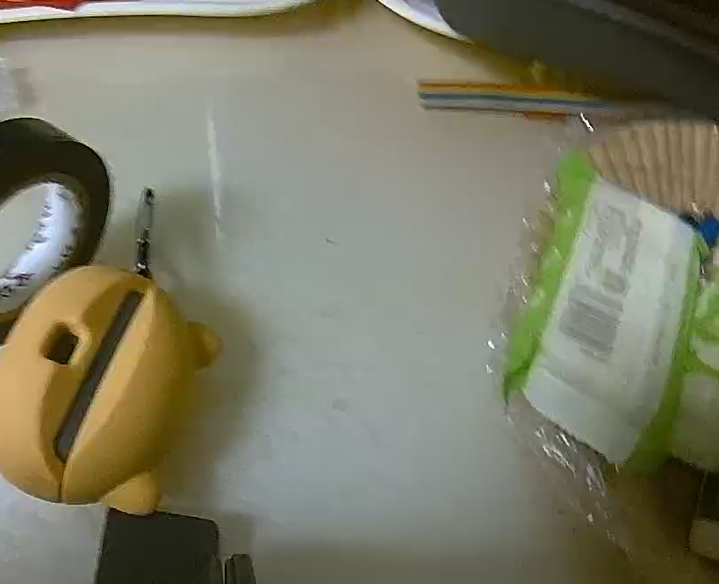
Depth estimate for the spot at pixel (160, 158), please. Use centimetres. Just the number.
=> 24.9
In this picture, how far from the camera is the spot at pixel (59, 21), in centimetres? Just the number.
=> 28.9
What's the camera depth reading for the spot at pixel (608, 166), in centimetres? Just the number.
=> 25.5
